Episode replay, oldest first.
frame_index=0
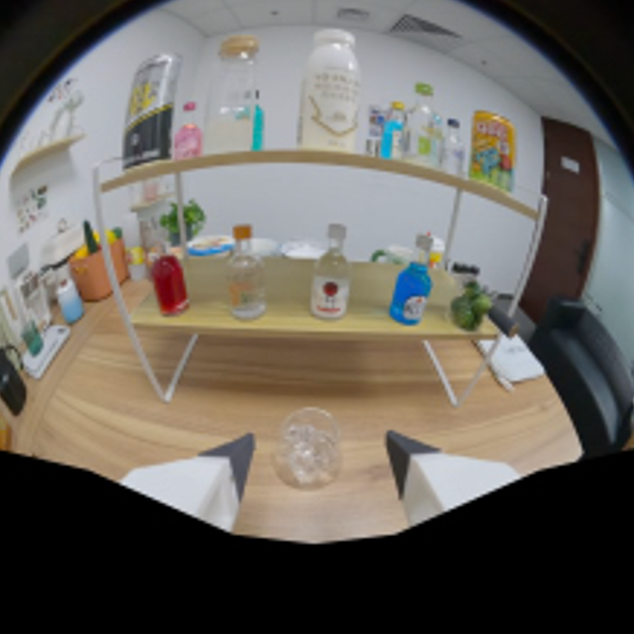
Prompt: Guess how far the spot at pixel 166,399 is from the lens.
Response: 0.336 metres

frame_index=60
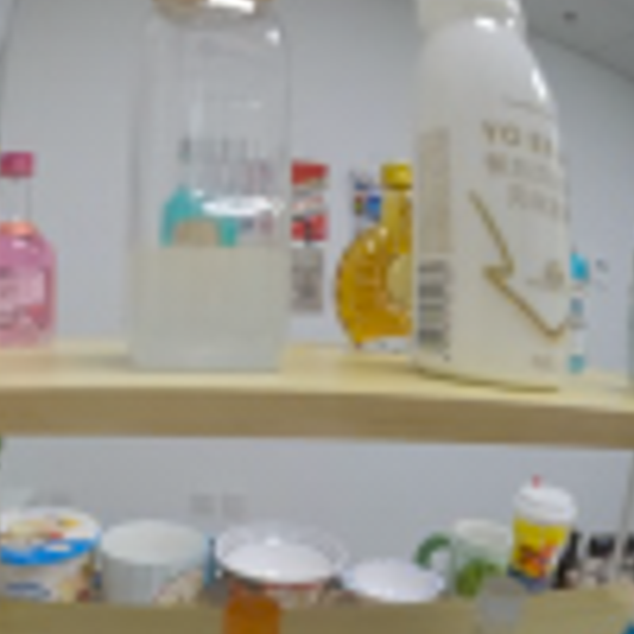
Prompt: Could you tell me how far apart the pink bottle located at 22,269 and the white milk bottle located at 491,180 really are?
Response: 0.195 metres

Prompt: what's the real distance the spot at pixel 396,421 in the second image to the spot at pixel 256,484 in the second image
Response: 1.967 metres

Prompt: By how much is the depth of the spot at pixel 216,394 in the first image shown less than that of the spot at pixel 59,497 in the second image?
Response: 1.454 metres

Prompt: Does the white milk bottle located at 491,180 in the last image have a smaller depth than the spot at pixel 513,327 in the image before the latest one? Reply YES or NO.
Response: YES

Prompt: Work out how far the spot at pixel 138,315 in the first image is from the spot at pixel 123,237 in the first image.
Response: 0.544 metres

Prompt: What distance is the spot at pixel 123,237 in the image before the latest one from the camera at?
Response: 0.576 metres

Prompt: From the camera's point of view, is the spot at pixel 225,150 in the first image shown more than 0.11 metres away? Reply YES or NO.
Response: YES

